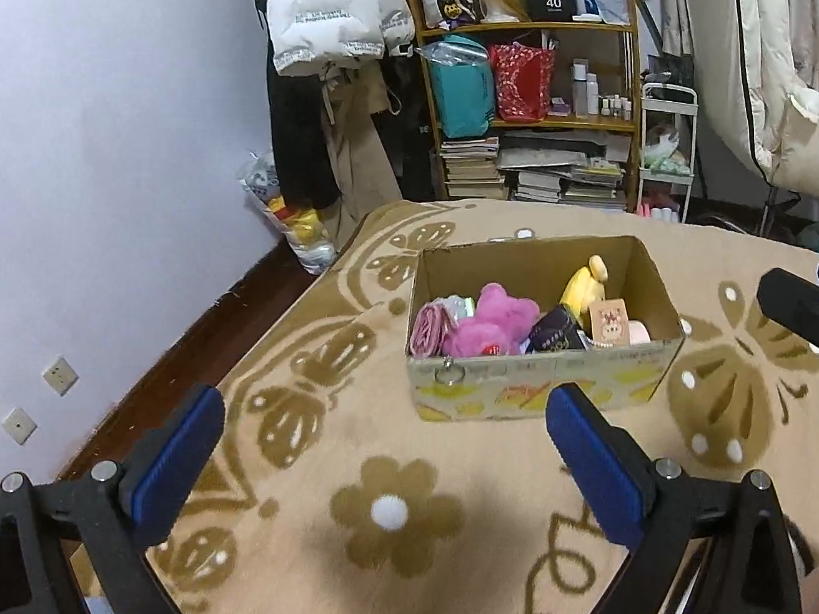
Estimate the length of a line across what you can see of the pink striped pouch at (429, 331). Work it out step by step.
Real span ~ 4.7 cm
Edges: (416, 357), (444, 306)
Span in the image = sqrt((444 - 416)**2 + (357 - 306)**2) = 58 px
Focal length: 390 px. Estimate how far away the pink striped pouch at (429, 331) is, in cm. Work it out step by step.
Depth = focal length * real span / span in the image = 390 * 4.7 / 58 = 31.6 cm
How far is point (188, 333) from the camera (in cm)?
116.7
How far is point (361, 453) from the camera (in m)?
0.351
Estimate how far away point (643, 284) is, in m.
0.339
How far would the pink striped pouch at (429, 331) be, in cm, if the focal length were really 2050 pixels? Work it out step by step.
Depth = focal length * real span / span in the image = 2050 * 4.7 / 58 = 166.1 cm
